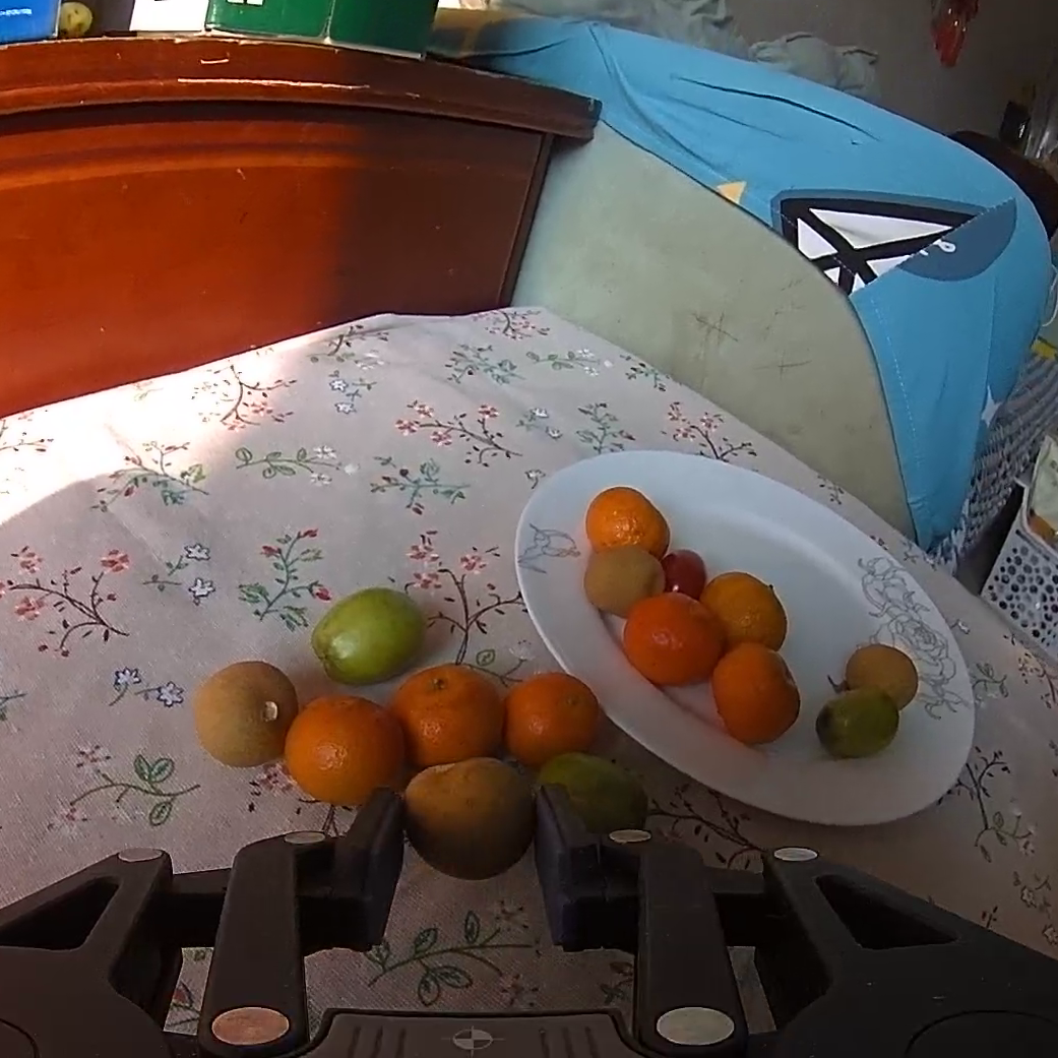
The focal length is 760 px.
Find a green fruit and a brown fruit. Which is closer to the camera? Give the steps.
Green fruit: pixel (368, 634), depth: about 22.0 cm
Brown fruit: pixel (246, 713), depth: about 18.6 cm
Comparison: 18.6 < 22.0
Closer: brown fruit
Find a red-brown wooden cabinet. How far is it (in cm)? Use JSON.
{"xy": [149, 256], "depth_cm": 30.4}
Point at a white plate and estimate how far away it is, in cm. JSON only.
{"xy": [790, 531], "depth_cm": 33.8}
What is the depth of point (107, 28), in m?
0.334
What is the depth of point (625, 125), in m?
0.402
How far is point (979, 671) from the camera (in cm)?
30.8
